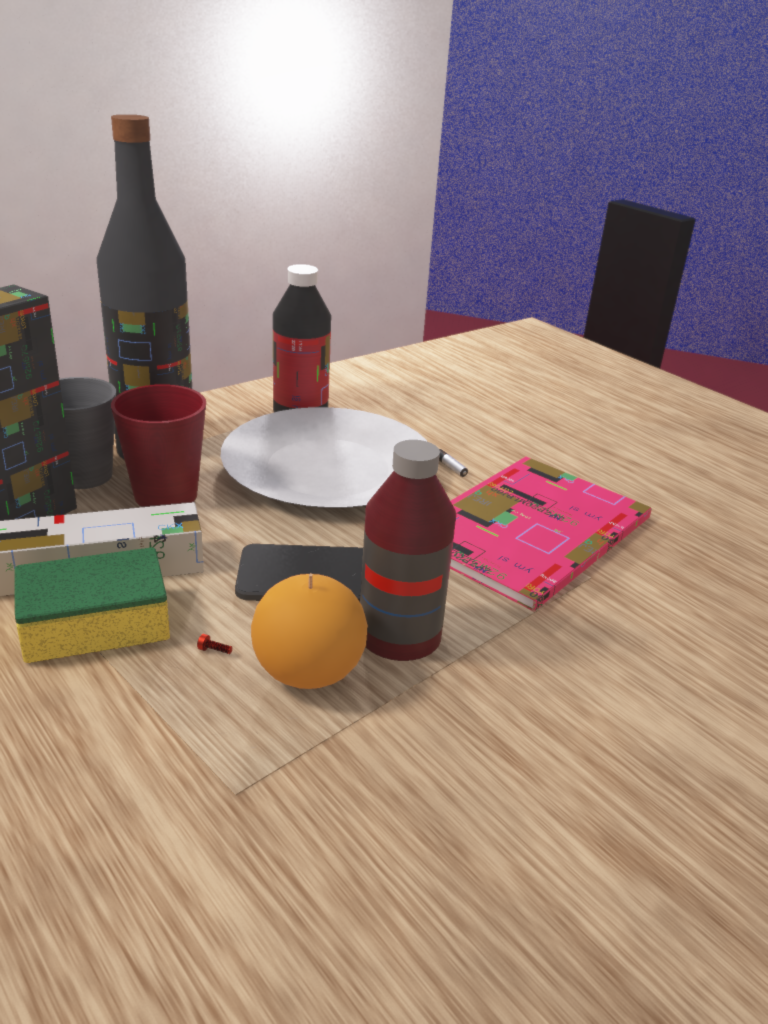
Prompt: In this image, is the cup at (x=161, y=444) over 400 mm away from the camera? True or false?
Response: true

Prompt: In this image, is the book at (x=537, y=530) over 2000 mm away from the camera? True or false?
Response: false

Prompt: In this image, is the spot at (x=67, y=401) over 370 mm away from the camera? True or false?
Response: true

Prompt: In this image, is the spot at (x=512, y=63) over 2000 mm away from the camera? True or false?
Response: true

